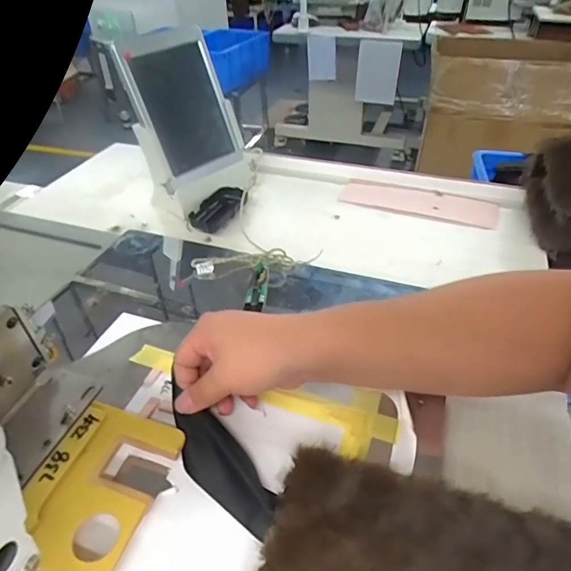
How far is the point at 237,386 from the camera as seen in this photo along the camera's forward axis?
351mm

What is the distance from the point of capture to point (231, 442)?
36.9 cm

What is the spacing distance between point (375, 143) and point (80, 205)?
2.205 meters

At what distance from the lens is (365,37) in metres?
2.116

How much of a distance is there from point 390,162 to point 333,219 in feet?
7.048

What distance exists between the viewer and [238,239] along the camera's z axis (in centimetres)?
62.5

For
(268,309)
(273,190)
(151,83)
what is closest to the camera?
(268,309)

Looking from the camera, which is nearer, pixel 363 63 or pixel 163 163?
pixel 163 163

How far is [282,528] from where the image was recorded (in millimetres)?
306

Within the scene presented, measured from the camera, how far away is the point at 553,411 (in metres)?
0.409

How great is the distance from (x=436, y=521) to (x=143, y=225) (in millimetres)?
551

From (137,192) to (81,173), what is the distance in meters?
0.124

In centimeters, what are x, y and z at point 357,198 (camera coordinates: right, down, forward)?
(12.0, -14.5, 73.0)

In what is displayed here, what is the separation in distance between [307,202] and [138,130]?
27.9 centimetres

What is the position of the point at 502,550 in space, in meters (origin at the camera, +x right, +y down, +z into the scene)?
(0.152, 0.185, 0.307)

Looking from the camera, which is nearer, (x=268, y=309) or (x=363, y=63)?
(x=268, y=309)

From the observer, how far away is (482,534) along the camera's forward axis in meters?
0.313

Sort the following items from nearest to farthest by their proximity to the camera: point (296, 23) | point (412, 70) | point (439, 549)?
point (439, 549) → point (296, 23) → point (412, 70)

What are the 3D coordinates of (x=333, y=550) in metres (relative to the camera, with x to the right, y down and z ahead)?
(0.033, 0.180, 0.299)

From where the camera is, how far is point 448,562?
0.987 ft

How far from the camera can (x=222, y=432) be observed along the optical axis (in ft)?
1.226

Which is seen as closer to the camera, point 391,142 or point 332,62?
point 332,62

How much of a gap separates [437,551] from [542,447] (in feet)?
0.532
